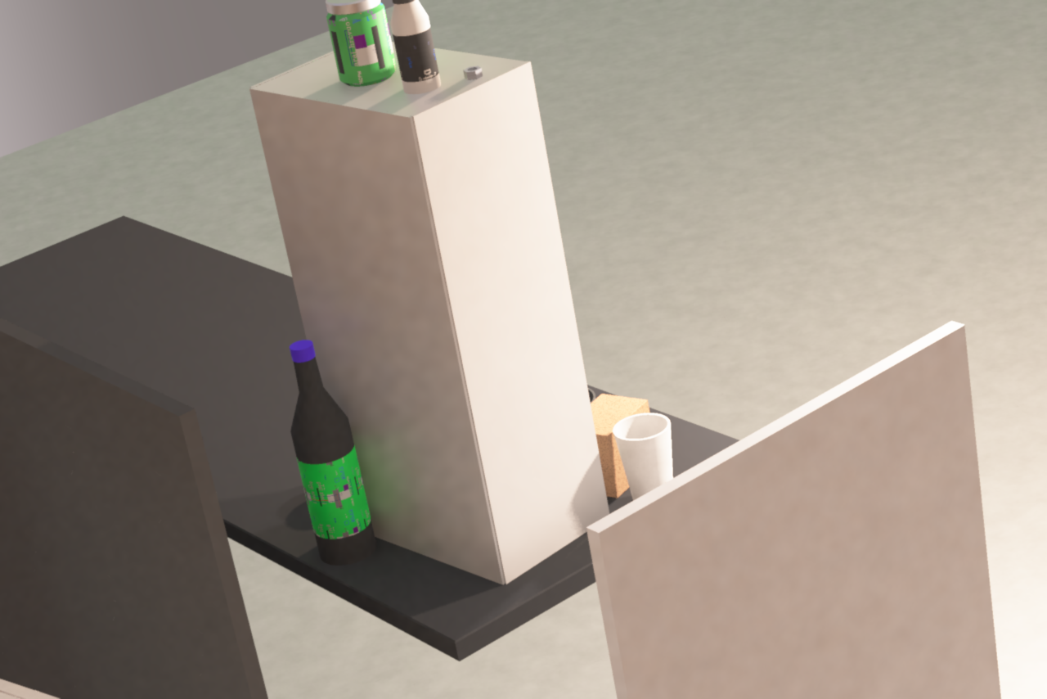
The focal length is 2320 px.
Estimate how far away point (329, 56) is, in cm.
292.6
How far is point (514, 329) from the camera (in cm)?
282.8
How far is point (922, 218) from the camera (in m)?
5.723
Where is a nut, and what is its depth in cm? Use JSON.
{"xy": [473, 73], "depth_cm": 273.3}
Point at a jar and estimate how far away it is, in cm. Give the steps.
Position in the image: (361, 41)
Opposite edges: (332, 45), (389, 34)
Apparent size = √((389 − 332)² + (45 − 34)²) = 58 px
Physical size ≈ 6.9 cm
Distance = focal length × physical size / apparent size = 2320 × 6.9 / 58 = 276.0 cm
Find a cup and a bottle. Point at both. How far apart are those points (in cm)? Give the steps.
Cup: pixel (644, 451), depth ≈ 296.9 cm
Bottle: pixel (329, 467), depth ≈ 296.1 cm
Offset across the image ≈ 40.4 cm
Depth offset = 296.9 − 296.1 = 0.8 cm
Straight-line distance = √(offset across the image² + depth offset²) = √(40.4² + 0.8²) = 40.4 cm
